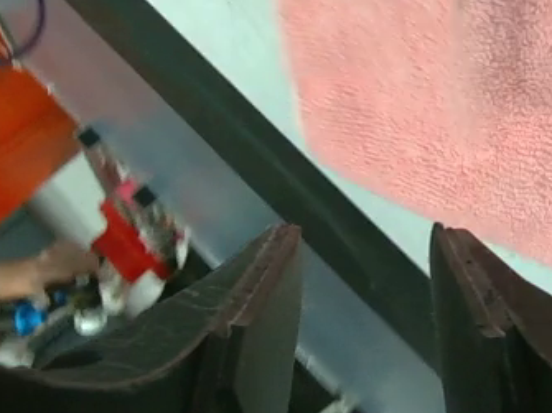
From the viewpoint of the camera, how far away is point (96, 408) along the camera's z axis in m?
0.047

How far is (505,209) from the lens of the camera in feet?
0.758

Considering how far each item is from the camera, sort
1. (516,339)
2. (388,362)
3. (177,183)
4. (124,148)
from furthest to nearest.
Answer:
(124,148) > (177,183) > (388,362) > (516,339)

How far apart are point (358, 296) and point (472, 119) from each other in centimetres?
31.0

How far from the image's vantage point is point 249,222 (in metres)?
0.619

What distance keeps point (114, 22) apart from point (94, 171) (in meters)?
0.540

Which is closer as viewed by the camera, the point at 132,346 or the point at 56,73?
the point at 132,346

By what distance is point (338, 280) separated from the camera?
0.517 metres

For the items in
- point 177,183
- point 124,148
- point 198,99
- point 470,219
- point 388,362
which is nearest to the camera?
point 470,219

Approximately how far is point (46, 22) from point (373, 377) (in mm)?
504

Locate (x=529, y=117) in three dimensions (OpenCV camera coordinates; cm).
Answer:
(8.0, -2.8, 19.4)

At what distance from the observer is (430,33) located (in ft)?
0.690

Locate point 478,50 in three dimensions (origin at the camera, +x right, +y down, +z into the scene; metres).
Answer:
(0.062, -0.048, 0.189)

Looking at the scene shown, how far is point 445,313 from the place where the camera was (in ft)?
0.418

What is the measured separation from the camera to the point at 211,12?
0.360 m

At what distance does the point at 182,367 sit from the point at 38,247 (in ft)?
8.219

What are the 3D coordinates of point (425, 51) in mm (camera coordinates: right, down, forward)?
(52, -54, 217)

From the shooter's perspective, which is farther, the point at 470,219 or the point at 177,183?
the point at 177,183

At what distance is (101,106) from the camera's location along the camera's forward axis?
2.612 ft

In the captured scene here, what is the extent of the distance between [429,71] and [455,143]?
0.097ft

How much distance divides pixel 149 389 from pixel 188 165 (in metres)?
0.604

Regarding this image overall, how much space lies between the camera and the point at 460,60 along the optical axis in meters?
0.200

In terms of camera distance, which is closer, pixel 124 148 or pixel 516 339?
pixel 516 339
